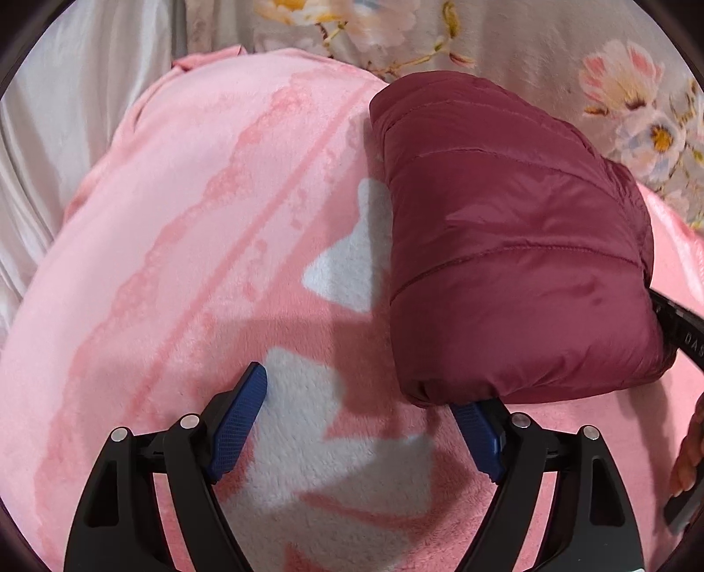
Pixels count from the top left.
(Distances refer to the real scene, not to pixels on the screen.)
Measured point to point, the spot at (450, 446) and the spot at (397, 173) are 14.0 cm apart.
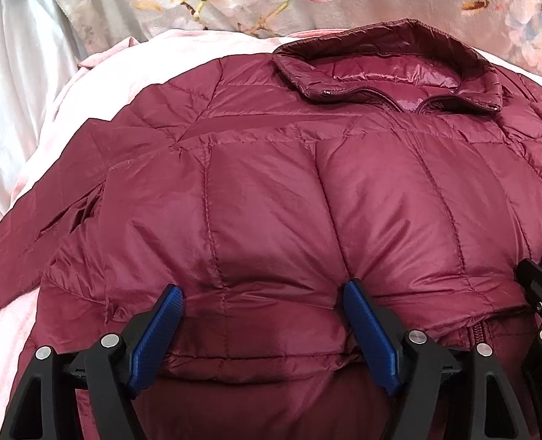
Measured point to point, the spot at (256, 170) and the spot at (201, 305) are 7.4 cm apart.
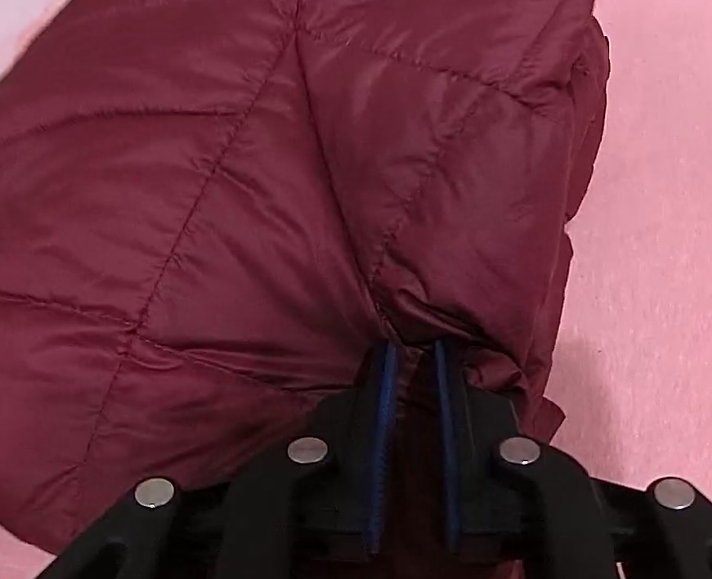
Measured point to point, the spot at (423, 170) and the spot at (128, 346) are 7.7 cm apart.
